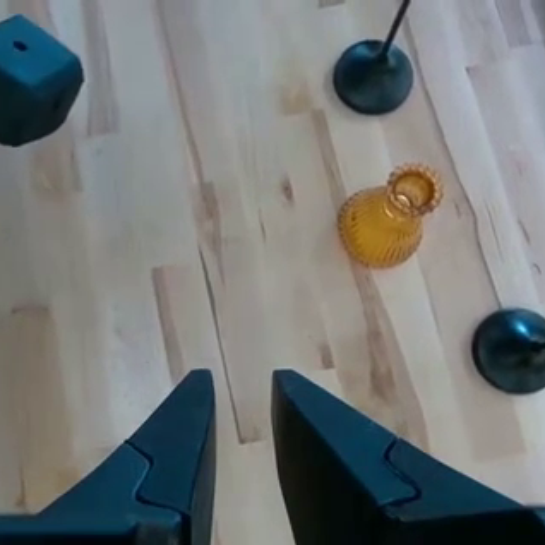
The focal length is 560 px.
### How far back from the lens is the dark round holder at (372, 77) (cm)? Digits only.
47.5

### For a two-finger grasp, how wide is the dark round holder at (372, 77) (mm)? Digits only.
67

